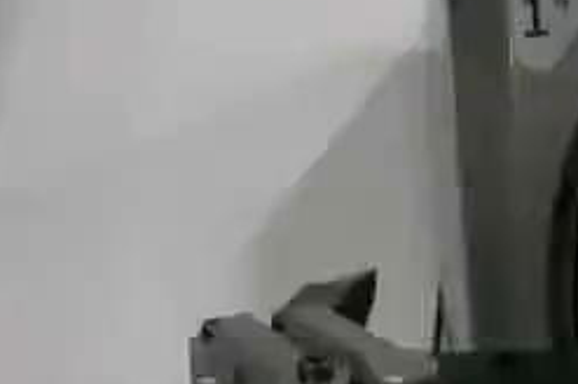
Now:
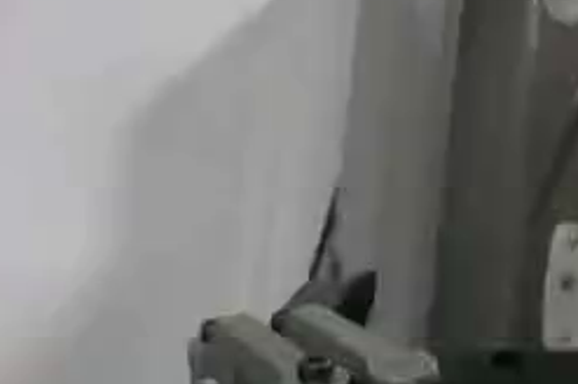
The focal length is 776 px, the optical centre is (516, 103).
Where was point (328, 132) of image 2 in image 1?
[428, 218]
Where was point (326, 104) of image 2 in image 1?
[421, 193]
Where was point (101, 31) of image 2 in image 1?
[219, 169]
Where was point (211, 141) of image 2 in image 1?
[327, 247]
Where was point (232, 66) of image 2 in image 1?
[333, 176]
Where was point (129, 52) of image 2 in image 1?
[245, 182]
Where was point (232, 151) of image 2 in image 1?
[346, 252]
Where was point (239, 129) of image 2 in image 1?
[349, 232]
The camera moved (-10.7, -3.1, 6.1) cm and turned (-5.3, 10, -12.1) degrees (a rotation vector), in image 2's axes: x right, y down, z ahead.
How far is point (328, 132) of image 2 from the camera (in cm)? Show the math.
In image 1: (428, 218)
Lens distortion: small
Without the rotation = (428, 218) rotated by (5.3, -10, 12.1) degrees = (273, 113)
Shift in x = 273 − 328 = -55 px
Pixels from centre = 273 − 516 = -243 px
Depth = (focal length × move right − pixels from centre × move ahead) / shift = (776 × (-10.7) − (-243) × 6.1) / (-55) = (-8303.2 − (-1482.3)) / (-55) = -6820.9 / (-55) = 124.0 cm
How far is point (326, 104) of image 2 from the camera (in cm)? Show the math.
In image 1: (421, 193)
Lens distortion: small
Without the rotation = (421, 193) rotated by (5.3, -10, 12.1) degrees = (271, 86)
Shift in x = 271 − 326 = -55 px
Pixels from centre = 271 − 516 = -245 px
Depth = (focal length × move right − pixels from centre × move ahead) / shift = (776 × (-10.7) − (-245) × 6.1) / (-55) = (-8303.2 − (-1494.5)) / (-55) = -6808.7 / (-55) = 123.8 cm
